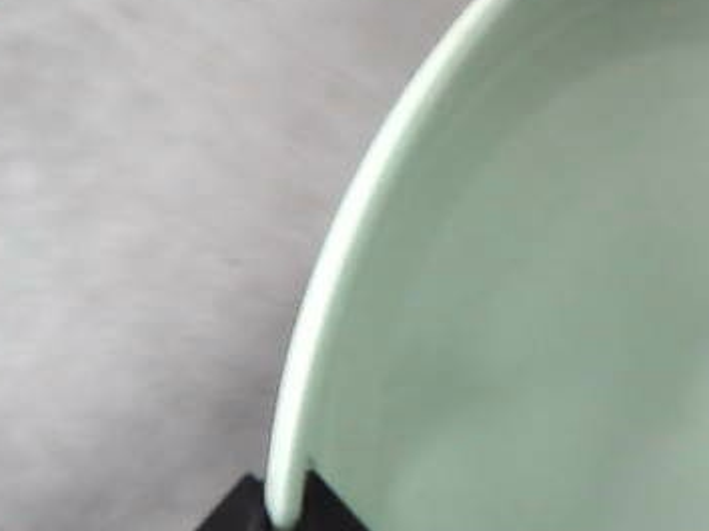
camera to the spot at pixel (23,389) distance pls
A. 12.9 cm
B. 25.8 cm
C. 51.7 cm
C

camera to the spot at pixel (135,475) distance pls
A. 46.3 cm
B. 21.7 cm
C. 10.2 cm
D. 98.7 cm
A

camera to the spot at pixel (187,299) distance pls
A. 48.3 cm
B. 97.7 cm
A

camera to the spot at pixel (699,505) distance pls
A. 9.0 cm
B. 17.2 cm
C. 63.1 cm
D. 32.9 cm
B

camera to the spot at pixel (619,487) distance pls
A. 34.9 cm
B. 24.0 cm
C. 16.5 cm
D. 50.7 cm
C

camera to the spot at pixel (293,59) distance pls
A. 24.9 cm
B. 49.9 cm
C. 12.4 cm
B

